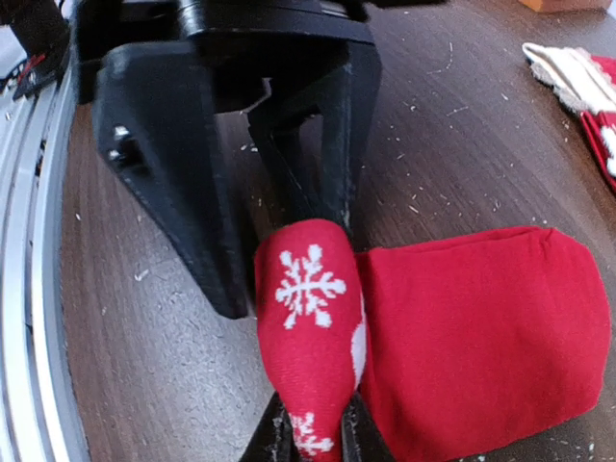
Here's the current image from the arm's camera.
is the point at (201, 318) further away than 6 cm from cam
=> Yes
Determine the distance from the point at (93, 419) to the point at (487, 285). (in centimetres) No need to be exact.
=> Approx. 18 cm
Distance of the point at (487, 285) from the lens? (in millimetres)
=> Approx. 115 mm
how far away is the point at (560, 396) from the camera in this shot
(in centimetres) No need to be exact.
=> Approx. 9 cm
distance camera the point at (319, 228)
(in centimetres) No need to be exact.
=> Approx. 10 cm
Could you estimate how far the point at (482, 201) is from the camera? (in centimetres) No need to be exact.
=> Approx. 14 cm
